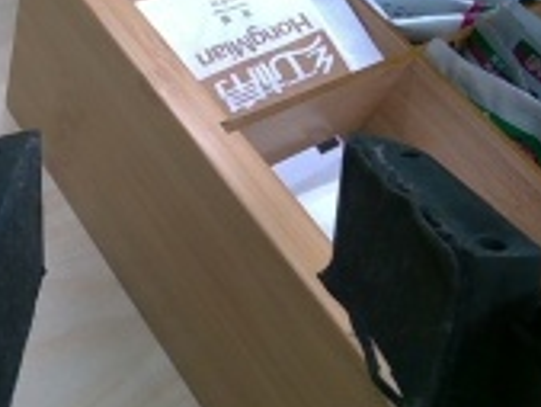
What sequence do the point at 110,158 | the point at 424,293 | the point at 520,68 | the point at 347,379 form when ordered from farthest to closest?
the point at 520,68 > the point at 110,158 > the point at 347,379 > the point at 424,293

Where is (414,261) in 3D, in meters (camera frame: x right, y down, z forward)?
(0.016, 0.007, 0.088)

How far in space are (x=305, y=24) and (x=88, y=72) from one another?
65 mm

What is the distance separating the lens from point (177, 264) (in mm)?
181

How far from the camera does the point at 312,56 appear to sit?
0.200 m

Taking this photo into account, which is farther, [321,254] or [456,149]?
[456,149]

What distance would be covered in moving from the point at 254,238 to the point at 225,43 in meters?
0.066

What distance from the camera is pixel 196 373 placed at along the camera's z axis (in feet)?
0.634

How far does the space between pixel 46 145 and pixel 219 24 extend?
0.071 m

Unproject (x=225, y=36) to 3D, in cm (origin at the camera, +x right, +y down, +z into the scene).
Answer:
(-1.3, -4.6, 19.2)

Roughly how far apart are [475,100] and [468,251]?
0.430ft

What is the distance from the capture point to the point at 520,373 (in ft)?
0.266

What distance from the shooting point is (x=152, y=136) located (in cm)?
16.7

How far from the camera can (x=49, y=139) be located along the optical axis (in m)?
0.213

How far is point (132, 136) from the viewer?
6.85 inches

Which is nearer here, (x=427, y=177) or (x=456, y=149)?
(x=427, y=177)

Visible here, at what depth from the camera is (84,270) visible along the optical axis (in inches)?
8.21

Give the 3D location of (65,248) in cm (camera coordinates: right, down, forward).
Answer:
(-6.4, 1.4, 21.0)

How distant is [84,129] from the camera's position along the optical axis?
193mm

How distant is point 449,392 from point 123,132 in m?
0.117

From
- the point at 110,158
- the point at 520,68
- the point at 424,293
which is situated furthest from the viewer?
the point at 520,68

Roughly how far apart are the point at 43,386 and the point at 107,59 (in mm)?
90

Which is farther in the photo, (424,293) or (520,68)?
(520,68)
